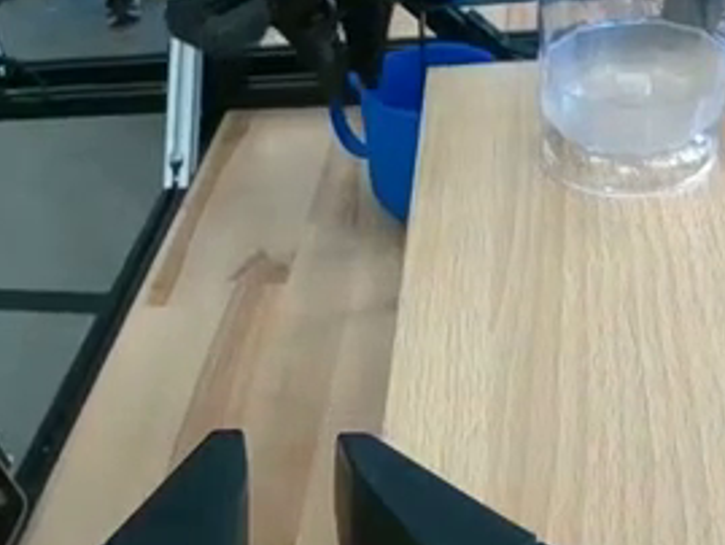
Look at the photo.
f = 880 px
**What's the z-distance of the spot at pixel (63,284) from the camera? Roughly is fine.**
Around 1.94 m.

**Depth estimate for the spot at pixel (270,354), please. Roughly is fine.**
Around 0.52 m.

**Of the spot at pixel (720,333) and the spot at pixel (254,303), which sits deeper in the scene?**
The spot at pixel (254,303).

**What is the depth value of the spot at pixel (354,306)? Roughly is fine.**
Around 0.54 m.

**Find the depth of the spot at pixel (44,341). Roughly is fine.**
Around 1.80 m.

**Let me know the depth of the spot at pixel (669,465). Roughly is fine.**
Around 0.26 m.

